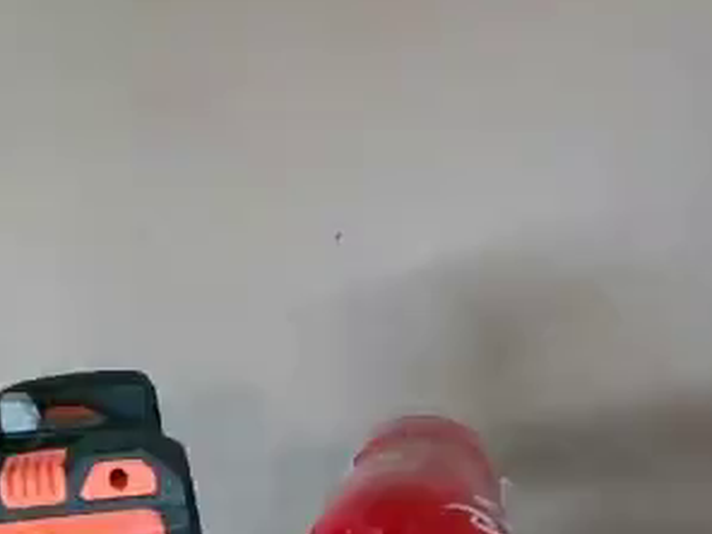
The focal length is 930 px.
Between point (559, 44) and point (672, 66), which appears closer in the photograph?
point (672, 66)

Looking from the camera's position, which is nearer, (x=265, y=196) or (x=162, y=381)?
(x=265, y=196)

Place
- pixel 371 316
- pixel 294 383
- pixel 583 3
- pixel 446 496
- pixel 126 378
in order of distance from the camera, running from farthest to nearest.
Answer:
pixel 294 383 > pixel 371 316 > pixel 583 3 > pixel 126 378 > pixel 446 496

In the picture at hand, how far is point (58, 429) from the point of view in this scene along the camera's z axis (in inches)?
11.61

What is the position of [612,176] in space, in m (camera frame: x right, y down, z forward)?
(0.122, -0.043, 0.440)

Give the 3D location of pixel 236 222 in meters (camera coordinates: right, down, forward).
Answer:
(-0.076, -0.028, 0.620)

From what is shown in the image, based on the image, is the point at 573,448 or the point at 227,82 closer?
the point at 573,448

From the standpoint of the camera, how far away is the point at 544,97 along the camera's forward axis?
0.465 meters

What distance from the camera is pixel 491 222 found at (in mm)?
486

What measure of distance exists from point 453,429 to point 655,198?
22.7cm

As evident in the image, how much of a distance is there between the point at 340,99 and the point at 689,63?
212mm

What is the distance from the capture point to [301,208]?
0.579 meters

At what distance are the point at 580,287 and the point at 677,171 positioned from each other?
72 millimetres

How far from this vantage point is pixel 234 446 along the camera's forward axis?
0.628 meters

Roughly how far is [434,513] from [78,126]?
61.4cm

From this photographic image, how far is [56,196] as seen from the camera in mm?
761

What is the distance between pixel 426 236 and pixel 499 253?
48 millimetres

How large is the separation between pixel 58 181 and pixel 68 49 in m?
0.100

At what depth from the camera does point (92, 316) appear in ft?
2.408

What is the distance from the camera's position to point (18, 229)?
0.802 meters

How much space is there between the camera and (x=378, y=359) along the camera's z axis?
0.541m

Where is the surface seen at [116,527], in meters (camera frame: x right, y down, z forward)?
(-0.064, 0.070, 0.251)

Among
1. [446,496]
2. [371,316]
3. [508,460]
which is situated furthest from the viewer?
[371,316]
